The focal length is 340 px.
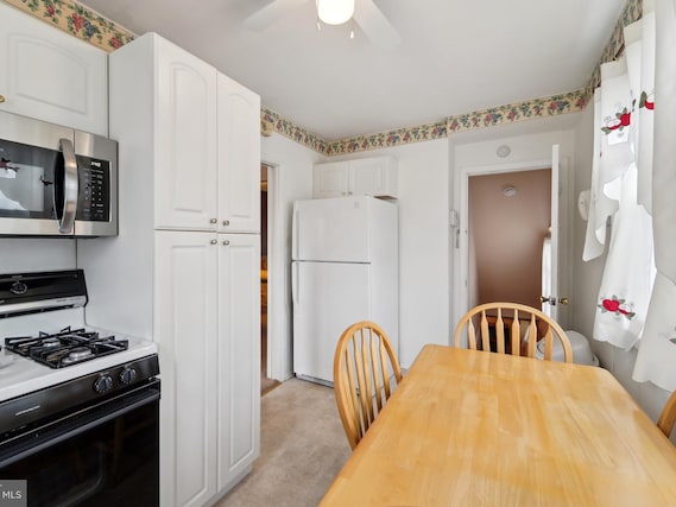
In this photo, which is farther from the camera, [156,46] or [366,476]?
[156,46]

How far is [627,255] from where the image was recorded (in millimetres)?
1489

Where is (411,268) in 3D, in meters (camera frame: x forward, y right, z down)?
(3.41, 0.72, 0.15)

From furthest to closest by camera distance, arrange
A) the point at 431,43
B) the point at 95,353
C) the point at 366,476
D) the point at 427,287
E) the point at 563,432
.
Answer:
1. the point at 427,287
2. the point at 431,43
3. the point at 95,353
4. the point at 563,432
5. the point at 366,476

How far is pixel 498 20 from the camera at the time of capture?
71.7 inches

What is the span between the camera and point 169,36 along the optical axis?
1912 millimetres

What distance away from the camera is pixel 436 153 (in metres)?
3.28

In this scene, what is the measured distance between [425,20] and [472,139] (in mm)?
1708

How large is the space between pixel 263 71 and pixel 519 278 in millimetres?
4393

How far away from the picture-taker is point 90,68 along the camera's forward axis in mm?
1443

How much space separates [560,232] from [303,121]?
231 centimetres

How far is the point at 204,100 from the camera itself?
1.56m

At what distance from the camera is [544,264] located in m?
4.34

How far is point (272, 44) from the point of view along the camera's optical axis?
1995 millimetres

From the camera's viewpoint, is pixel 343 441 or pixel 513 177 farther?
pixel 513 177

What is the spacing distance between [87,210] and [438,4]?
187cm

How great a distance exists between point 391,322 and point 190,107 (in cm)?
248

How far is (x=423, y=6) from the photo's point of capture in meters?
1.69

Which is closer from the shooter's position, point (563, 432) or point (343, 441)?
point (563, 432)

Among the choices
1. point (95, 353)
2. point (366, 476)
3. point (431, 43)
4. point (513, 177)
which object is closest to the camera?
point (366, 476)

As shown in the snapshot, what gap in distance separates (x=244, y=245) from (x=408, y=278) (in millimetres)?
2038

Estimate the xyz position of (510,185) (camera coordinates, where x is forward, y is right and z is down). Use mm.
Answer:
(4576, 2257, -892)

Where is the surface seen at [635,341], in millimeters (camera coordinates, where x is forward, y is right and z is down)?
(1488, 1249, 371)
